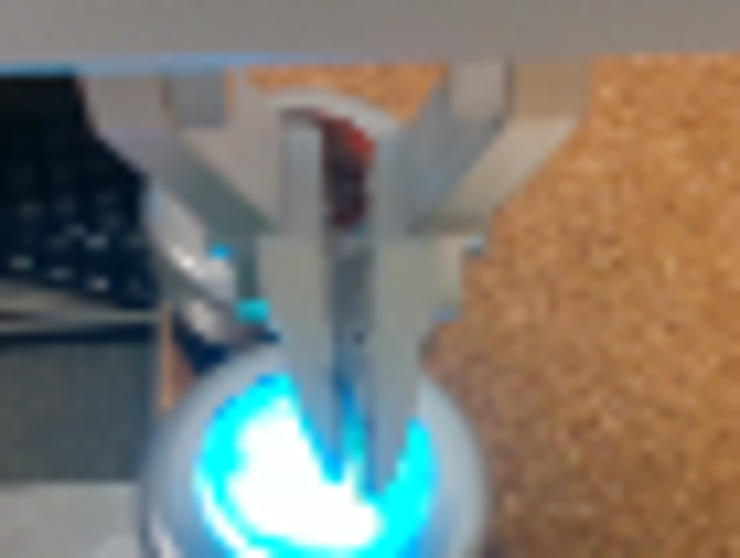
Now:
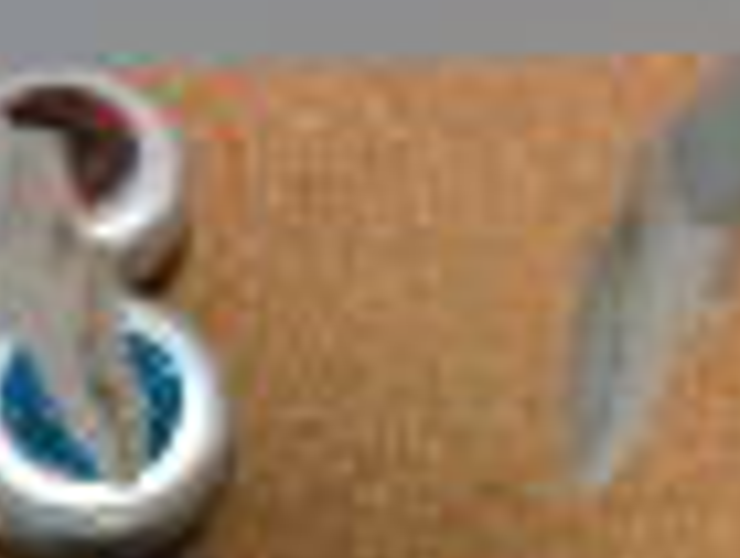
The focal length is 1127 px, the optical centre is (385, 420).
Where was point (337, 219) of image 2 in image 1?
[629, 280]
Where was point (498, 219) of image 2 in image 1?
out of view
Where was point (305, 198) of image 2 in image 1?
[587, 255]
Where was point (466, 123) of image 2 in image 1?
out of view
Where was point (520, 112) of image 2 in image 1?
out of view
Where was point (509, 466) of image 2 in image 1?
out of view
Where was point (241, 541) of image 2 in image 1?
out of view
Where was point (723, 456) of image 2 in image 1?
out of view
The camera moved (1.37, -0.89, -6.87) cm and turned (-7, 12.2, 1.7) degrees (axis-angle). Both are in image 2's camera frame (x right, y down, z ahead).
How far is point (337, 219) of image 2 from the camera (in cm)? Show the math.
In image 1: (629, 280)
Lens distortion: small
Corrected for the turn = (629, 280) rotated by (7, -12.2, -1.7) degrees = (382, 138)
Disparity in y = 138 - 219 = -81 px
Pixels from centre = 138 - 420 = -282 px
Depth = (focal length * move down - pixels from centre * move ahead) / disparity = (1127 * (-0.89) - (-282) * (-6.87)) / (-81) = (-1003.03 - 1937.34) / (-81) = -2940.37 / (-81) = 36.3 cm
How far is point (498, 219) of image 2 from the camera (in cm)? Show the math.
In image 1: out of view, so can't triangulate
Depth ~ 36.9 cm
